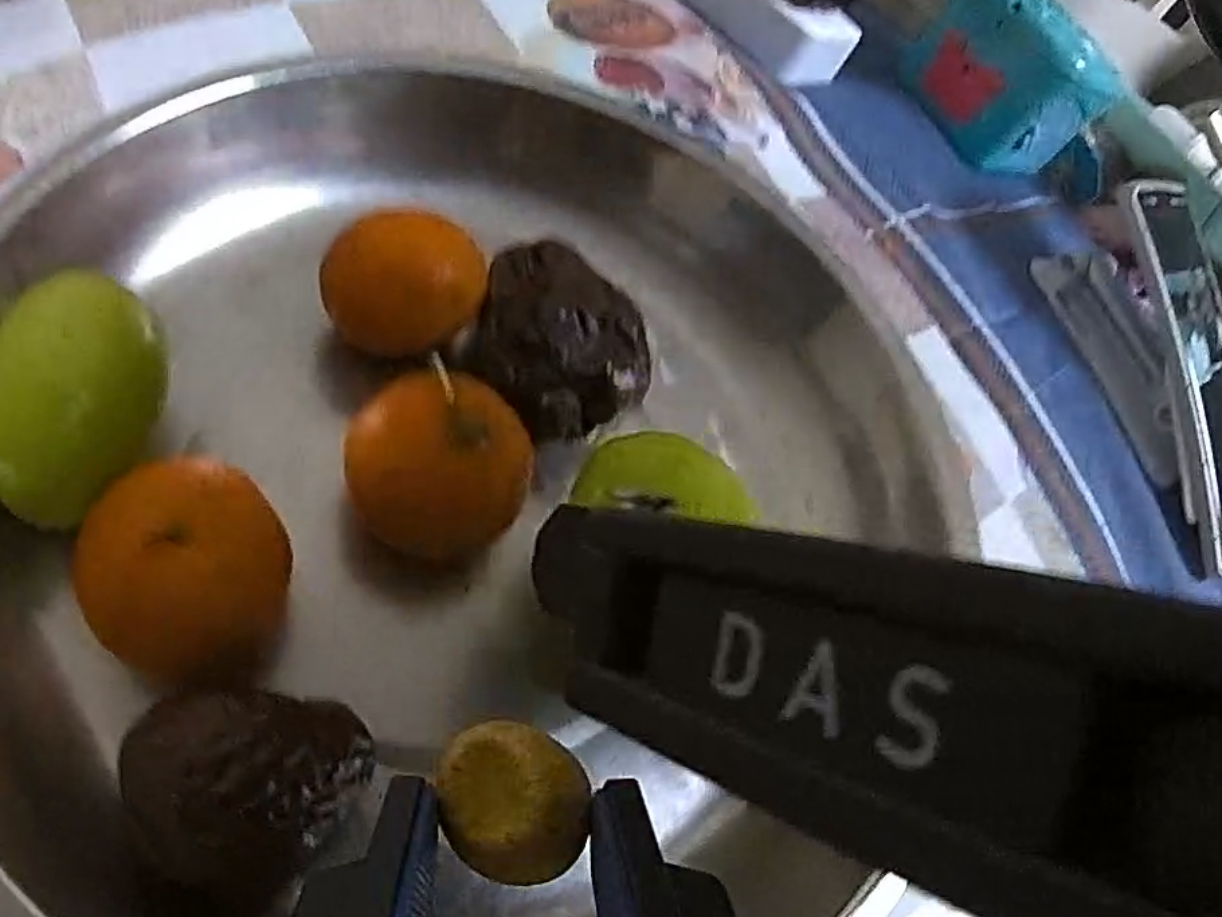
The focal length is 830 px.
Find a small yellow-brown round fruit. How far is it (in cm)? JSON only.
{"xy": [513, 800], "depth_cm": 11.2}
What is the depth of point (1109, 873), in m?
0.031
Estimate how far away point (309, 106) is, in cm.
17.6
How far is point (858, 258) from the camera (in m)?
0.242
